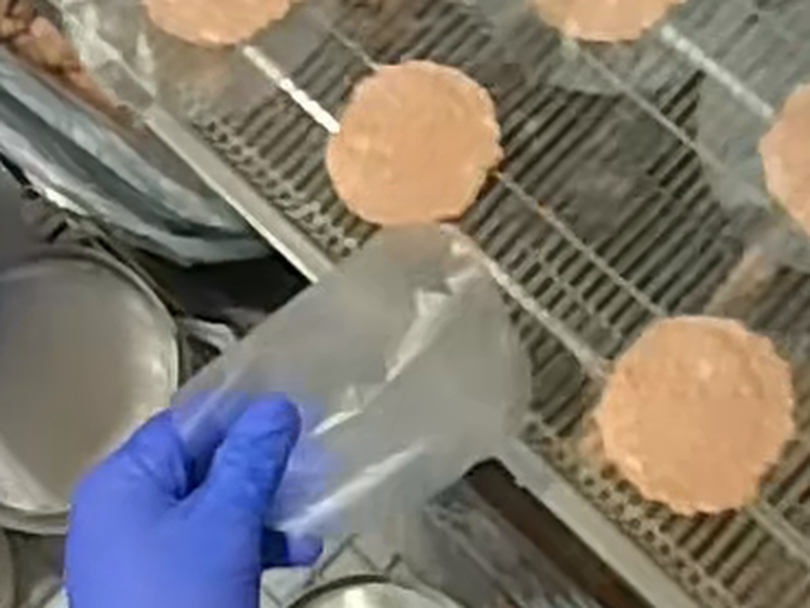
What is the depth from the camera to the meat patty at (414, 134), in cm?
62.1
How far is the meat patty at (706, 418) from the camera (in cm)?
57.0
